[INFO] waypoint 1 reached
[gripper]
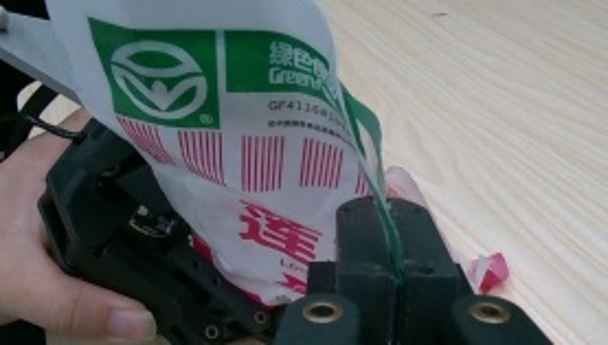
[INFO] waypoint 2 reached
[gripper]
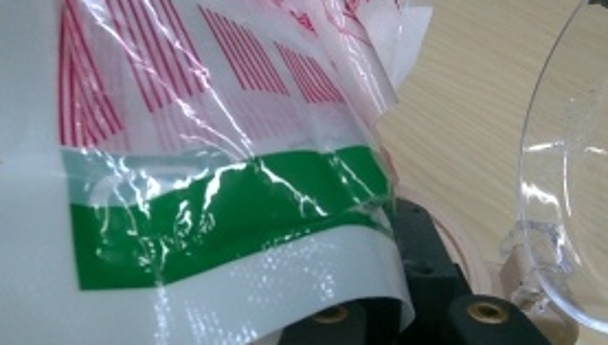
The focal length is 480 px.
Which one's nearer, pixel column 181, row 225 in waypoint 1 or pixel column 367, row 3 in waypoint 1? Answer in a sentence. Pixel column 181, row 225 in waypoint 1 is in front.
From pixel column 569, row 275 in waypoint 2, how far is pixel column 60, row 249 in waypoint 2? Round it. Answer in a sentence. They're about 4 inches apart.
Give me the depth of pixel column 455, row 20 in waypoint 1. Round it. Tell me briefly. Roughly 18 inches.
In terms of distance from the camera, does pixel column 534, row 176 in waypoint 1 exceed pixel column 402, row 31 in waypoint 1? no
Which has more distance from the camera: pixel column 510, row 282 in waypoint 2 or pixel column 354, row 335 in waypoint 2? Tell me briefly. Pixel column 510, row 282 in waypoint 2, by depth.
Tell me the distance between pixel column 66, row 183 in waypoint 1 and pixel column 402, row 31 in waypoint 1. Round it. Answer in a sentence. I'd say 14 inches.
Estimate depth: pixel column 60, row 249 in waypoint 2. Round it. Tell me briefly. 4 inches from the camera.
